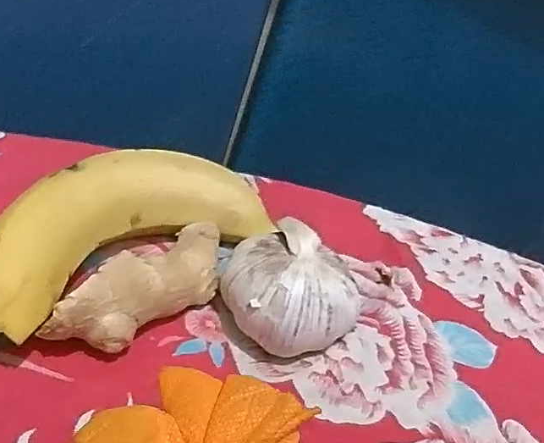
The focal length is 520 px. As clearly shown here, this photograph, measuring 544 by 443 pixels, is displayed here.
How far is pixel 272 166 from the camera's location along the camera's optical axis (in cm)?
48.9

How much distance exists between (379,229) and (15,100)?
0.28 metres

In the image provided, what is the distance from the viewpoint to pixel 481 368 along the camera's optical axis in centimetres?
23.7

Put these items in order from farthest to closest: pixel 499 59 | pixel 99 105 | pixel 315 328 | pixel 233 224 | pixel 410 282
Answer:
pixel 499 59
pixel 99 105
pixel 410 282
pixel 233 224
pixel 315 328

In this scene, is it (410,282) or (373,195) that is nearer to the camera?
(410,282)

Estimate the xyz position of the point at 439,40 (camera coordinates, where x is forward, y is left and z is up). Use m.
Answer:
(0.453, -0.160, 0.173)

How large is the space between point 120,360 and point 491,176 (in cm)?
52.9

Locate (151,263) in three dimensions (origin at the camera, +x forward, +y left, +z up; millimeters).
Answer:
(185, 44, -15)

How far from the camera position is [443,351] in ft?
0.78

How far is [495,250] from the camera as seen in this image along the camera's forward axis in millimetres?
354

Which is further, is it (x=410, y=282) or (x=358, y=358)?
(x=410, y=282)

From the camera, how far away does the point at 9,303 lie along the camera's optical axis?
146 millimetres

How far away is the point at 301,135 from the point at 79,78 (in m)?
0.20

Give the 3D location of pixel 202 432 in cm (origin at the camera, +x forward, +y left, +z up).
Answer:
(11.2, 1.5, -4.8)

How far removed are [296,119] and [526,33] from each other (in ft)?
0.88

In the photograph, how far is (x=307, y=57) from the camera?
43.1 cm

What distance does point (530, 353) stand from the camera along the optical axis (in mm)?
265

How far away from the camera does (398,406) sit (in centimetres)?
19.6

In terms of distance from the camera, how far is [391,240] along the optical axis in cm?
30.3

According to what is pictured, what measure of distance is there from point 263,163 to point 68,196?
0.31 m

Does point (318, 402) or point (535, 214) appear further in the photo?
point (535, 214)

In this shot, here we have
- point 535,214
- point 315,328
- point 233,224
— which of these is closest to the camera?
point 315,328

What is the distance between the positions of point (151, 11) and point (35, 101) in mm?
114
